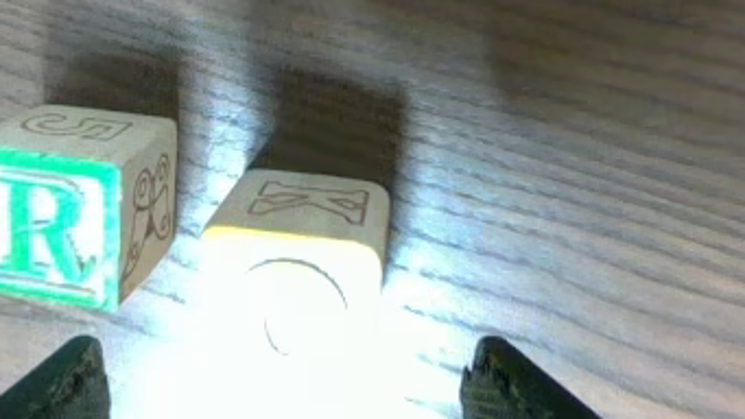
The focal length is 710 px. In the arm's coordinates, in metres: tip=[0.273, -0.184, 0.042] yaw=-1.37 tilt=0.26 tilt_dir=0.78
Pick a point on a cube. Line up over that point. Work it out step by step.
Cube: at (296, 238)
Spot straight below the gripper: (292, 305)
Gap right in the image ~ 0.000 m
Gap up in the image ~ 0.011 m
Image right, in the arm's axes = (cos(yaw), sin(yaw)) = (cos(-1.37), sin(-1.37)) = (0.199, -0.980)
Image up, in the arm's axes = (-sin(yaw), cos(yaw)) = (0.980, 0.199)
Move = gap right * image right + gap up * image up = 0.000 * (0.199, -0.980) + 0.011 * (0.980, 0.199) = (0.011, 0.002) m
Target = tip + move = (0.273, -0.184) + (0.011, 0.002) = (0.284, -0.182) m
Length of the move = sqrt(0.011**2 + 0.002**2) = 0.011 m
Lined up before the move (within 0.02 m)? 0.011 < 0.02, so yes
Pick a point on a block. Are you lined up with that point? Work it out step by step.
Block: at (66, 173)
Spot straight below the gripper: (292, 305)
Gap right in the image ~ -0.039 m
Gap up in the image ~ 0.020 m
Image right, in the arm's axes = (cos(yaw), sin(yaw)) = (cos(-1.37), sin(-1.37)) = (0.199, -0.980)
Image up, in the arm's axes = (-sin(yaw), cos(yaw)) = (0.980, 0.199)
Move = gap right * image right + gap up * image up = -0.039 * (0.199, -0.980) + 0.020 * (0.980, 0.199) = (0.012, 0.042) m
Target = tip + move = (0.273, -0.184) + (0.012, 0.042) = (0.285, -0.142) m
Length of the move = sqrt(0.012**2 + 0.042**2) = 0.044 m
Lined up (within 0.02 m)? 0.044 >= 0.02, so no
